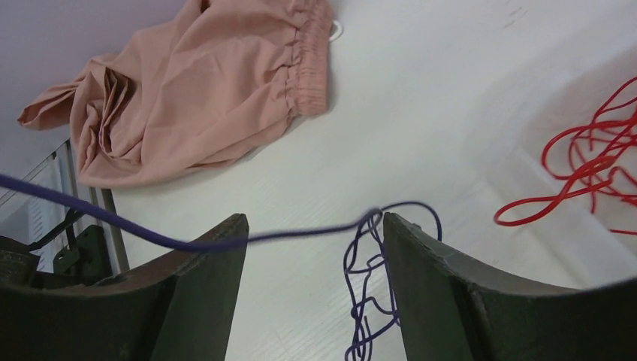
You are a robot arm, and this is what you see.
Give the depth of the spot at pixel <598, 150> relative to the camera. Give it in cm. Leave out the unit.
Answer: 22
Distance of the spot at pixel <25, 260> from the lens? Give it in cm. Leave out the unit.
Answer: 26
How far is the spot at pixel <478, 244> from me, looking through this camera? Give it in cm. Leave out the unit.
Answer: 23
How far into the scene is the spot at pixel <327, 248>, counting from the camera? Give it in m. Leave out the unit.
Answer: 0.27
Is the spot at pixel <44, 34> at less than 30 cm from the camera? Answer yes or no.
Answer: no
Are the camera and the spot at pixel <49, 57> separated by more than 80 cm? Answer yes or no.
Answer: no
